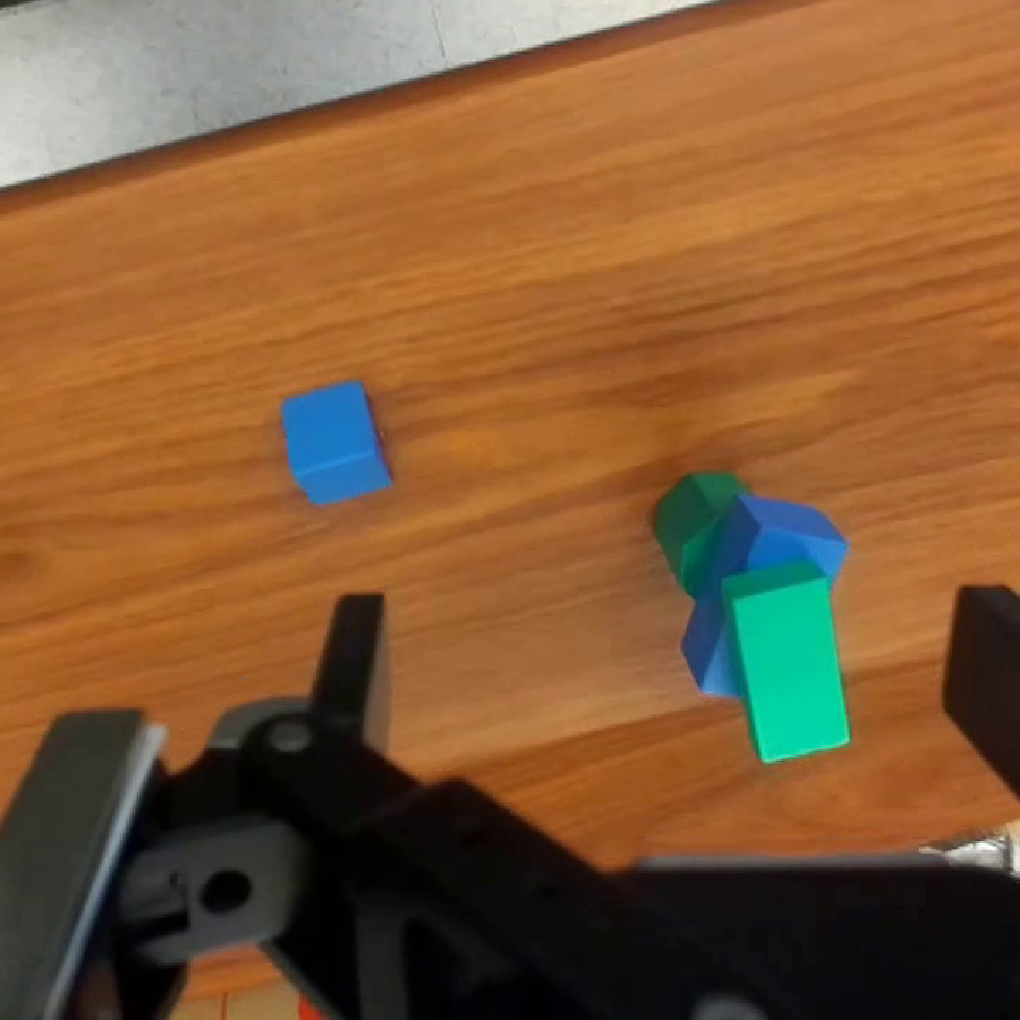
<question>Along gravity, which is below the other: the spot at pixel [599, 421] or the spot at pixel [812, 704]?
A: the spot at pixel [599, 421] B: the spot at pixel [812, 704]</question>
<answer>A</answer>
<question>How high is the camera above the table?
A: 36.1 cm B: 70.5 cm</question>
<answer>A</answer>
